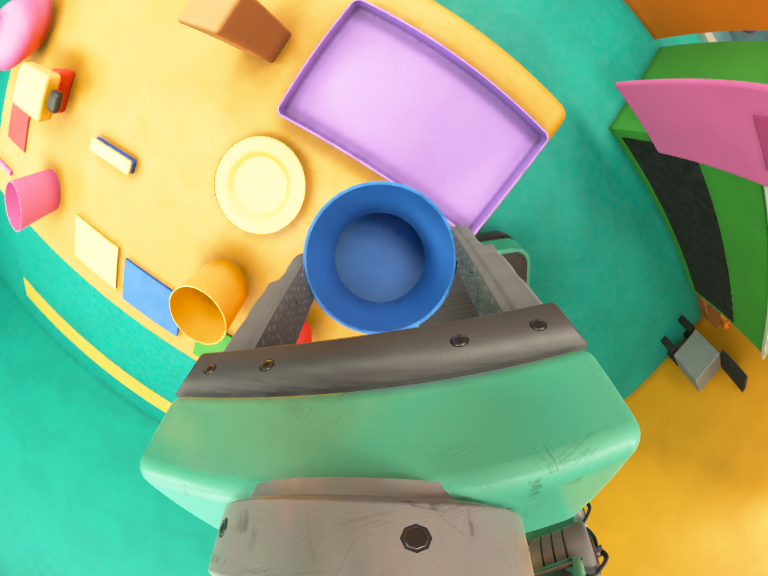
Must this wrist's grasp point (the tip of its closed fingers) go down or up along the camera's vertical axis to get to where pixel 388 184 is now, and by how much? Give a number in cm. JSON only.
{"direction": "up", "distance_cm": 4.0}

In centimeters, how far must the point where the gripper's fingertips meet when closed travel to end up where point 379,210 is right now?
6.7

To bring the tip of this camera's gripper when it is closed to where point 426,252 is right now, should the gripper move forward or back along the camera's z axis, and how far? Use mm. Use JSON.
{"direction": "forward", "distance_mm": 56}

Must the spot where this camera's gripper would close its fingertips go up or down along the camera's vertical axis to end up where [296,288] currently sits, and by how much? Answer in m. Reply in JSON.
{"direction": "down", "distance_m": 0.020}

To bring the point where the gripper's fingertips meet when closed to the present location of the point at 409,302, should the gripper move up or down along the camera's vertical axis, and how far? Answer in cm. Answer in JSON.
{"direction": "down", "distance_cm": 3.1}

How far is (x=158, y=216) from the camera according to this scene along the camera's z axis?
384mm

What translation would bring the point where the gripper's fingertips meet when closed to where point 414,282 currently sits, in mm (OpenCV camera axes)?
(27, 15, 66)

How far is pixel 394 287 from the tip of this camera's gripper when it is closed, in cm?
7.0

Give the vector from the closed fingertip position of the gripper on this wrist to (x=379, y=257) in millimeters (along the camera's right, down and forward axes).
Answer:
(-2, -6, 64)

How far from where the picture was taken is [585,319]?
4.688 feet

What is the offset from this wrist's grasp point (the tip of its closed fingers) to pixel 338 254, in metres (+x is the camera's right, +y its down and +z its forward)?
(-0.037, -0.008, 0.063)

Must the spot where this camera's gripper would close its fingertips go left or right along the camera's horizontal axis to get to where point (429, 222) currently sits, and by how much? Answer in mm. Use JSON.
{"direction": "right", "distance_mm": 32}

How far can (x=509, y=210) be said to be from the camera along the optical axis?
115.1 cm

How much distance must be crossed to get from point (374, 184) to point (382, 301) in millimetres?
114

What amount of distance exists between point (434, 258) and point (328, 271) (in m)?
0.079

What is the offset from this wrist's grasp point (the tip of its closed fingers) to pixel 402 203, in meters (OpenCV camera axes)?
(0.014, -0.038, 0.013)

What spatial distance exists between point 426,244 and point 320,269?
3.48 inches

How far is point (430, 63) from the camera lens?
28.9 cm

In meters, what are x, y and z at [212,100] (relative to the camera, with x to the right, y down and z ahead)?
(-0.239, -0.261, 0.305)

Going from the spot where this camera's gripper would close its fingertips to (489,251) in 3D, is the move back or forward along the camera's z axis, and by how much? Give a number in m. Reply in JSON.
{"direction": "back", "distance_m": 0.052}
